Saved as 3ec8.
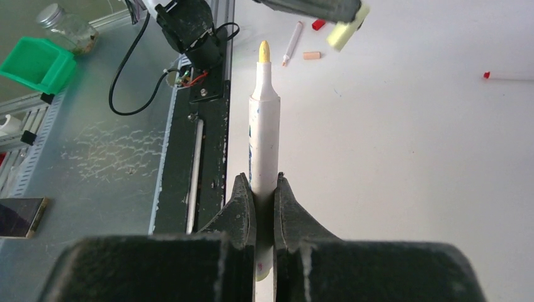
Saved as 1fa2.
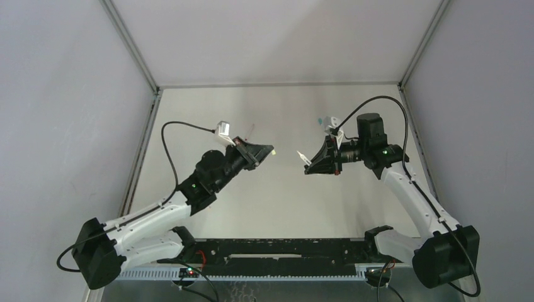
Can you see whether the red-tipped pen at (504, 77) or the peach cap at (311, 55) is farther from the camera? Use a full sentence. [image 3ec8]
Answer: When the red-tipped pen at (504, 77) and the peach cap at (311, 55) are compared by camera distance, the farther is the peach cap.
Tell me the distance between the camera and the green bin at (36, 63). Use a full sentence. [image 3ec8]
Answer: Relative to the camera, the green bin at (36, 63) sits at a depth of 74.1cm.
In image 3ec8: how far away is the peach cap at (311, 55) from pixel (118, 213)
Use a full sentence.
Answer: Measured point to point, pixel (118, 213) and the peach cap at (311, 55) are 43.9cm apart.
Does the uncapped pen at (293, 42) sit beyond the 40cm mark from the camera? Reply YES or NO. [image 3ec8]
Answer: YES
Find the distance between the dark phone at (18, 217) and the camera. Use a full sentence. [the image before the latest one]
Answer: The dark phone at (18, 217) has a depth from the camera of 51.9cm.
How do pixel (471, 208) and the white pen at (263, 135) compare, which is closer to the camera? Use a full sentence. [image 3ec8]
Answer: Between pixel (471, 208) and the white pen at (263, 135), the one closer to the camera is the white pen at (263, 135).
